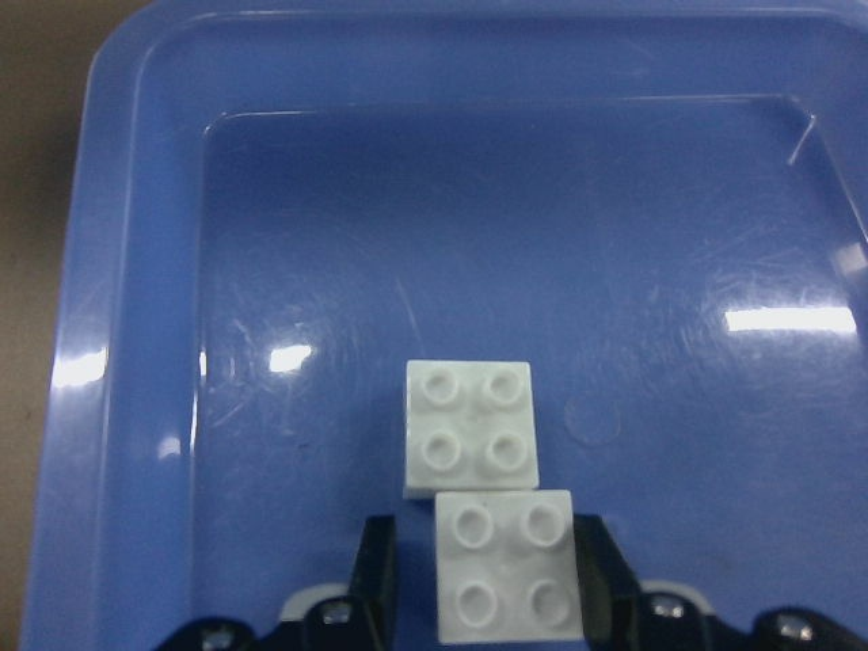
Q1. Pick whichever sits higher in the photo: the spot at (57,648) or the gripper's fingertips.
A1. The gripper's fingertips.

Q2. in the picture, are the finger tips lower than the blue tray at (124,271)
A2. Yes.

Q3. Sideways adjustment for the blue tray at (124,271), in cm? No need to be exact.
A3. Left: 9 centimeters.

